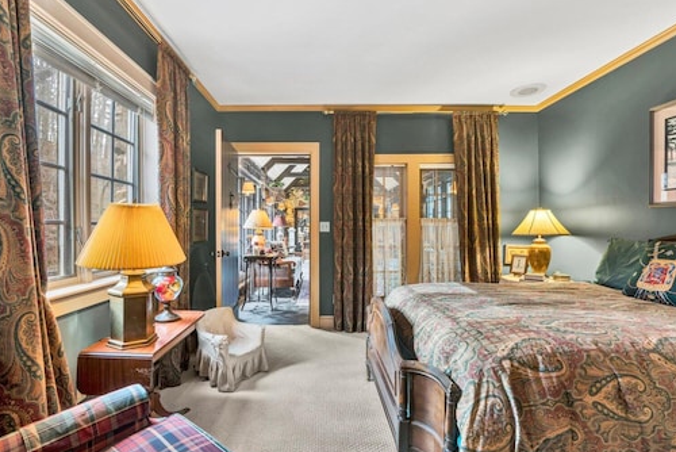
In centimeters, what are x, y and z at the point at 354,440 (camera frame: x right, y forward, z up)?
(8, 196, -122)

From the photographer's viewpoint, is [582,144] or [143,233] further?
[582,144]

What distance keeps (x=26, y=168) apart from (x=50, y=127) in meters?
0.71

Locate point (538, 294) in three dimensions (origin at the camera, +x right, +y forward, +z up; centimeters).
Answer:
(127, 225, -43)

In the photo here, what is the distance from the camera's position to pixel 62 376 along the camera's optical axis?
3.97 ft

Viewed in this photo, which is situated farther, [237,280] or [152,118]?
[237,280]

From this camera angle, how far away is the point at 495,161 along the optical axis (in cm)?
398

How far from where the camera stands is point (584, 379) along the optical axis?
130 cm

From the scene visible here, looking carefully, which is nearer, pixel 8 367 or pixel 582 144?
pixel 8 367

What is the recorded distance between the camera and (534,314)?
172 centimetres

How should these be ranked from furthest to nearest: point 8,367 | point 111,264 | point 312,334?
point 312,334 > point 111,264 > point 8,367

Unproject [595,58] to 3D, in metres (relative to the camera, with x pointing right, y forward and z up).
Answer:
(2.15, 2.93, 1.41)

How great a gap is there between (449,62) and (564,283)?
1981 mm

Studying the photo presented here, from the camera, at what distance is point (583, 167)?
3439mm

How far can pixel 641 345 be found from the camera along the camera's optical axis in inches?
54.9

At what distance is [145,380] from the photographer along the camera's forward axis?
1.51m

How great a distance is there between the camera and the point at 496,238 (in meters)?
4.00

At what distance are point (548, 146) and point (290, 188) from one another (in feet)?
22.3

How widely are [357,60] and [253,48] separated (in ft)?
2.81

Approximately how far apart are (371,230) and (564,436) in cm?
277

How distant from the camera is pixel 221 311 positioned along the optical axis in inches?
109

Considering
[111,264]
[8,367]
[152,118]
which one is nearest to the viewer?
[8,367]

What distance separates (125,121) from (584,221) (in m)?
4.17
